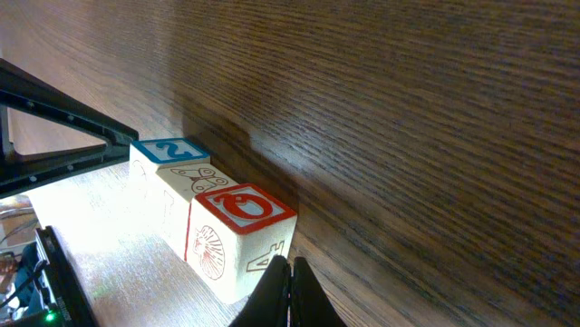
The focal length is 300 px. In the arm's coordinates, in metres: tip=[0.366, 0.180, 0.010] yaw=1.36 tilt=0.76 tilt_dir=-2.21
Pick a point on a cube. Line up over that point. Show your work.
Cube: pixel (242, 222)
Where the gripper would land: (323, 250)
Offset right in the picture ≈ -0.018 m
Offset up in the picture ≈ 0.013 m
Picture right, in the arm's axes = (cos(yaw), sin(yaw)) = (cos(1.36), sin(1.36)) = (0.209, 0.978)
Picture up, in the arm's axes = (-sin(yaw), cos(yaw)) = (-0.978, 0.209)
Move = offset right × picture right + offset up × picture up = -0.018 × (0.209, 0.978) + 0.013 × (-0.978, 0.209) = (-0.016, -0.015) m
Goal = tip + move = (0.366, 0.180) + (-0.016, -0.015) = (0.350, 0.165) m
Distance to move = √((-0.016)² + (-0.015)²) = 0.022 m
Lined up before the move (within 0.02 m)? 0.022 ≥ 0.02, so no
